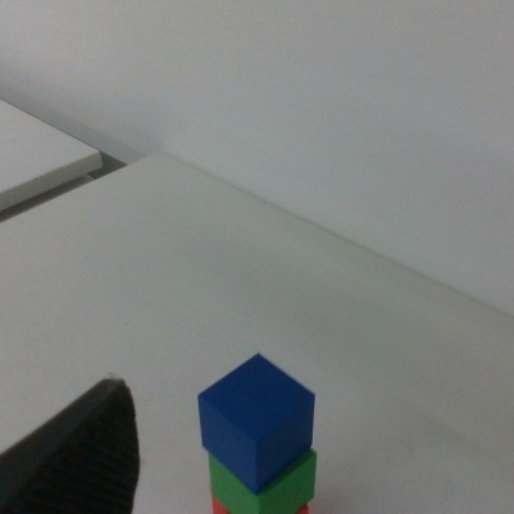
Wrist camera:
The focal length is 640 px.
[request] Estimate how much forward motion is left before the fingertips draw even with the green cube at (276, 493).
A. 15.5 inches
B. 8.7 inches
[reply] B.
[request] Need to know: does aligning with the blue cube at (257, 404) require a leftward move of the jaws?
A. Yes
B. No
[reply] A.
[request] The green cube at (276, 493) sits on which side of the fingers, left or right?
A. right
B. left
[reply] B.
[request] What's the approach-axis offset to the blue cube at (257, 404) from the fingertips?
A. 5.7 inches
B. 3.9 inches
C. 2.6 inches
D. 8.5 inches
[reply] D.
